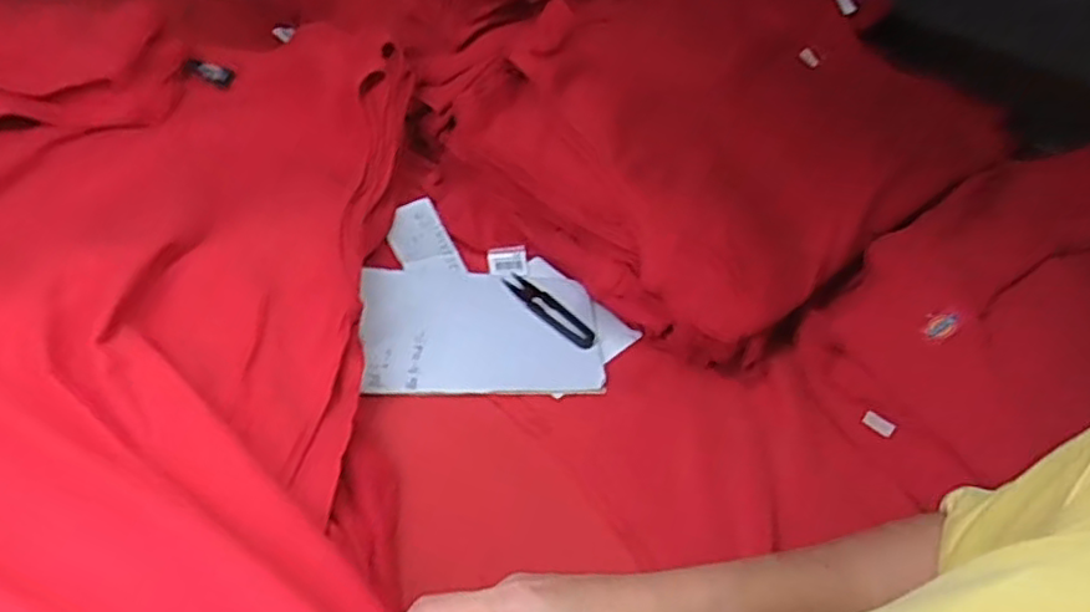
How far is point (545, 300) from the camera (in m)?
0.646
